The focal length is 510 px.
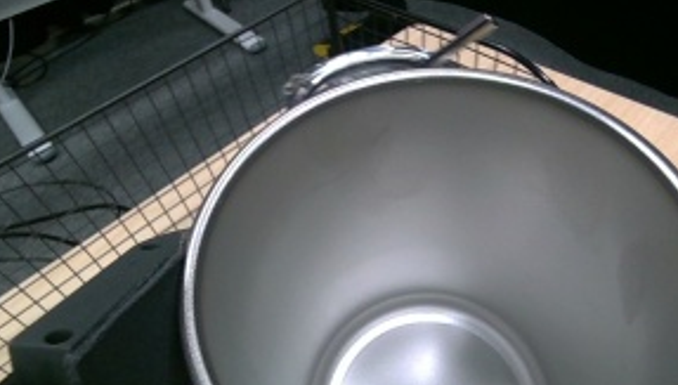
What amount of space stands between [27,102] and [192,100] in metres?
0.563

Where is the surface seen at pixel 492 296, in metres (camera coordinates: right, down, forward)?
(0.037, 0.025, 0.118)

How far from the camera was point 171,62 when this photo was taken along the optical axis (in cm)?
189.8

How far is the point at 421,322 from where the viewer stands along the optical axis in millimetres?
123

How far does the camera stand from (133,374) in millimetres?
71

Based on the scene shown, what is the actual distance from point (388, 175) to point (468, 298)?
0.037 metres

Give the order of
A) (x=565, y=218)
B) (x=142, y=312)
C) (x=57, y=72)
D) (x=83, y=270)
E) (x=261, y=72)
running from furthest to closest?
1. (x=57, y=72)
2. (x=261, y=72)
3. (x=83, y=270)
4. (x=565, y=218)
5. (x=142, y=312)

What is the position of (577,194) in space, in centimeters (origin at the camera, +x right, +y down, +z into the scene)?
(4.7, 0.0, 9.7)

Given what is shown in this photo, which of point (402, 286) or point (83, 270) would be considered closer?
point (402, 286)

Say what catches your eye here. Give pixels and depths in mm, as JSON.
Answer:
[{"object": "empty cup", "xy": [454, 237], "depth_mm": 117}]

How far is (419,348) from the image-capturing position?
0.391 ft

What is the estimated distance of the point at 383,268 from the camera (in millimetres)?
121

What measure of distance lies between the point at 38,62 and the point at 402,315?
220.8 cm

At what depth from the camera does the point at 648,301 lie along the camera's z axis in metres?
0.085

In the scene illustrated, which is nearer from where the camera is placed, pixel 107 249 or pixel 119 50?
pixel 107 249

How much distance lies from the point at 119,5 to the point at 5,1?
56.8cm

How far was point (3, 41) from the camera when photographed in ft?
6.251

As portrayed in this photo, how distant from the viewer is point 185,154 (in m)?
1.514
